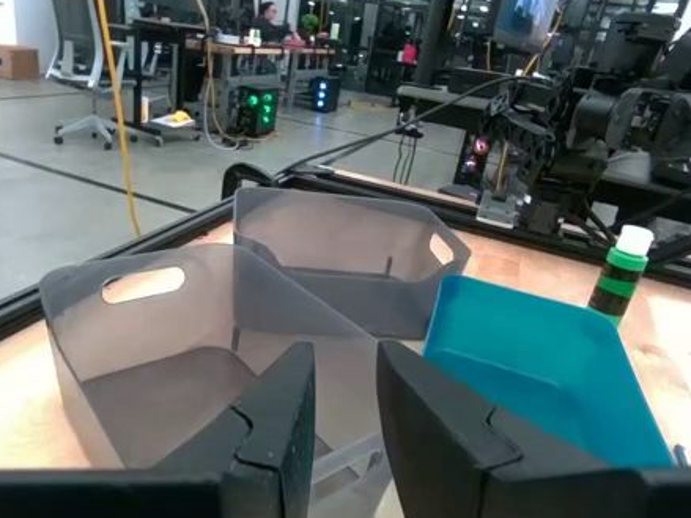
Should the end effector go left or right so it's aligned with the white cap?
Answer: Right
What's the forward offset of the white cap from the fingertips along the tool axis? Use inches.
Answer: 11.3 inches
